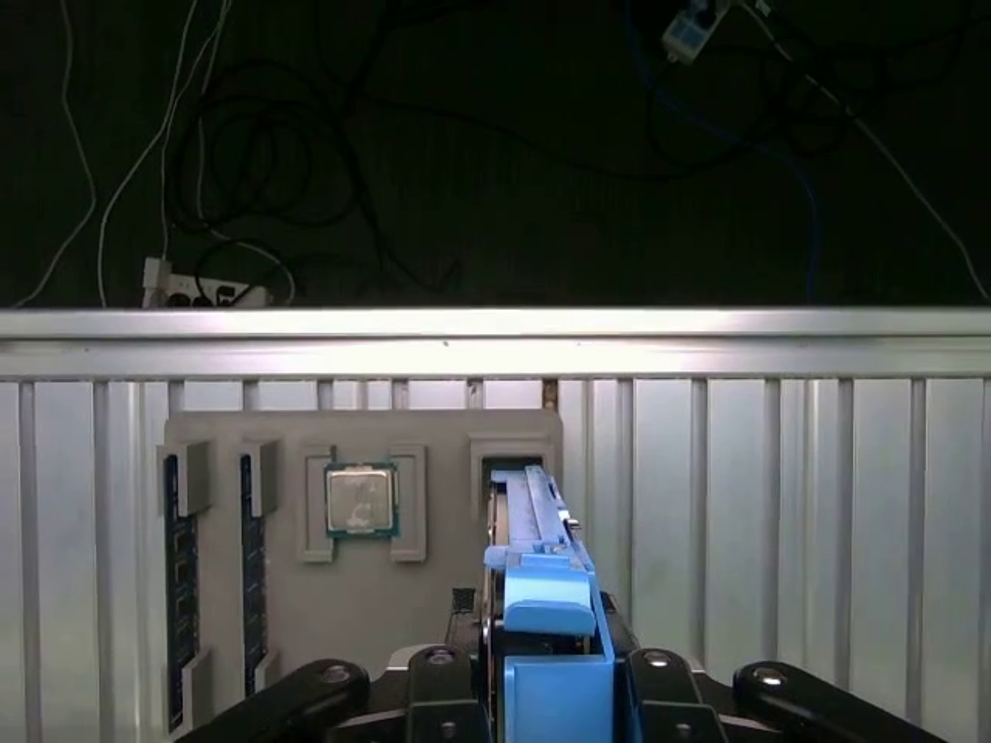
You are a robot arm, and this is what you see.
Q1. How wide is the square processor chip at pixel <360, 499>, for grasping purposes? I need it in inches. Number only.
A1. 1.4

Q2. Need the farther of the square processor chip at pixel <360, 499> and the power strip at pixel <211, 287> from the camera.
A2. power strip

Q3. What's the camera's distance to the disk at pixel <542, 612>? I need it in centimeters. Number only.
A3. 12.1

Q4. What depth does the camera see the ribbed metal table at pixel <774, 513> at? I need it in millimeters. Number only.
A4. 330

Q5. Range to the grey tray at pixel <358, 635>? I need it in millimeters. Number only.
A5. 318

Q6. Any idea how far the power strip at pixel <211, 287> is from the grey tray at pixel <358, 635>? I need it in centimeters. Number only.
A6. 98.3

